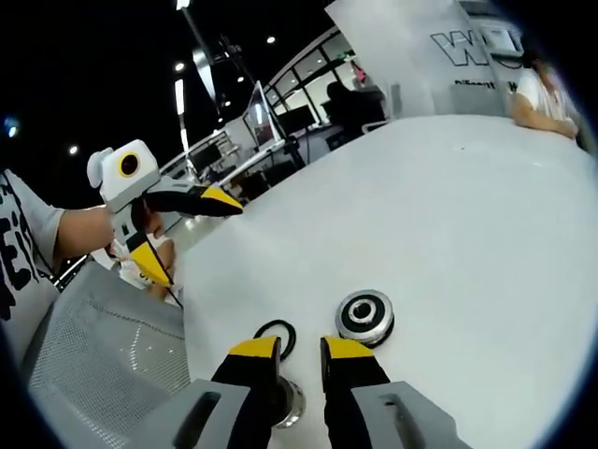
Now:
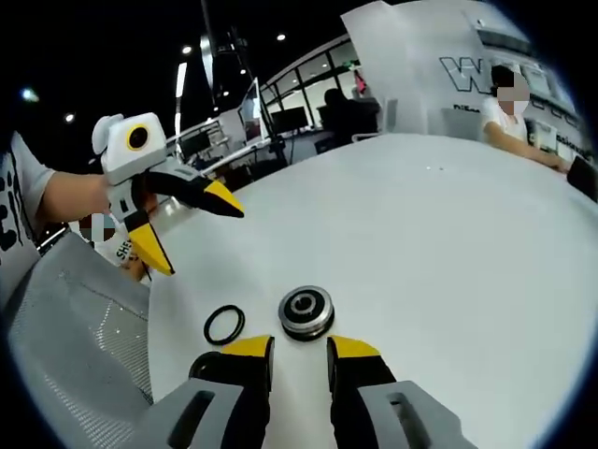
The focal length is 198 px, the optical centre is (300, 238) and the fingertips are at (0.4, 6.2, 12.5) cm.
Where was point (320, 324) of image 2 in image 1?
[382, 332]
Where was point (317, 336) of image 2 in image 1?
[377, 343]
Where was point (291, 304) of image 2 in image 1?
[348, 312]
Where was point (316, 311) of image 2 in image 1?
[377, 318]
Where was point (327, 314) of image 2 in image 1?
[388, 320]
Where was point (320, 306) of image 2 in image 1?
[380, 312]
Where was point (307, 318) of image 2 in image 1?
[368, 326]
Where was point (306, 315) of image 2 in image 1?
[367, 323]
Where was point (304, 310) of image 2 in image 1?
[363, 317]
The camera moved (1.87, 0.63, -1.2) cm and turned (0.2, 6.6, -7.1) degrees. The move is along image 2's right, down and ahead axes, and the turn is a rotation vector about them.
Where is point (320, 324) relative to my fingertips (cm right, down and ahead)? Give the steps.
Match in image 1: (382, 332)
Lens distortion: too large to triangulate
Estimated depth ≈ 12.8 cm
Right of the camera ≈ 1.4 cm
Down from the camera ≈ 6.0 cm
Offset = (right, down, depth) − fingertips = (1.4, 6.0, 12.8) − (0.4, 6.2, 12.5) = (1.0, -0.2, 0.3) cm
If I closed now, would that point be between the fingertips? yes
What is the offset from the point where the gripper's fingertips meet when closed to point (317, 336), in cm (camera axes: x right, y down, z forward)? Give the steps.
Match in image 1: (377, 343)
Lens distortion: too large to triangulate
Estimated depth ≈ 13.2 cm
Right of the camera ≈ 1.2 cm
Down from the camera ≈ 7.1 cm
Offset = (right, down, depth) − fingertips = (1.2, 7.1, 13.2) − (0.4, 6.2, 12.5) = (0.8, 0.9, 0.7) cm
If I closed now, would that point be between the fingertips? maybe
